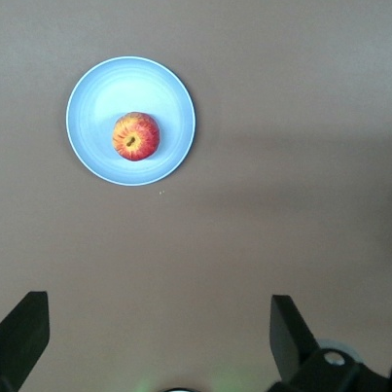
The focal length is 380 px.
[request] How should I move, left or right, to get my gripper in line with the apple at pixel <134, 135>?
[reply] From what I can see, left.
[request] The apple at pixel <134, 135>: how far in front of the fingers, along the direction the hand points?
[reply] Something like 39.2 cm.
